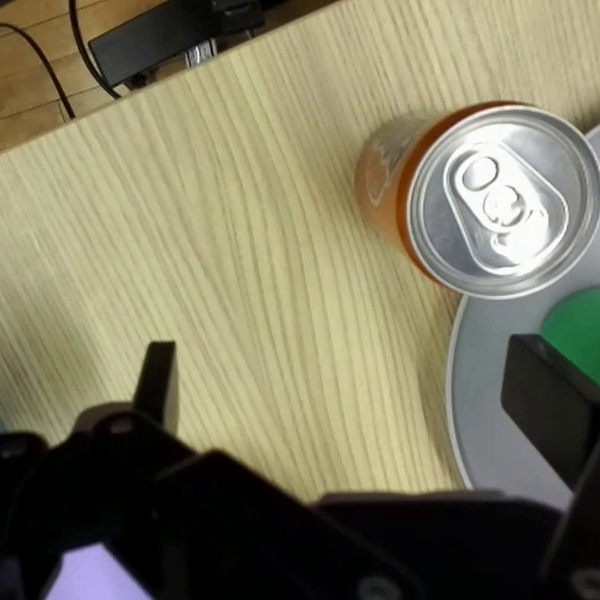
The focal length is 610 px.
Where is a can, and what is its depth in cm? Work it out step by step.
Pixel: (478, 177)
Edge pixels: (465, 107), (499, 298)
Span in the image = √((499 − 465)² + (298 − 107)²) = 194 px
Real span ≈ 5.6 cm
Depth = focal length × real span ÷ span in the image = 610 × 5.6 ÷ 194 = 17.6 cm
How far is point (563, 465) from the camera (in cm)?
13.2
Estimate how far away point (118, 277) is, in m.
0.29
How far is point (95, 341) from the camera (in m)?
0.30
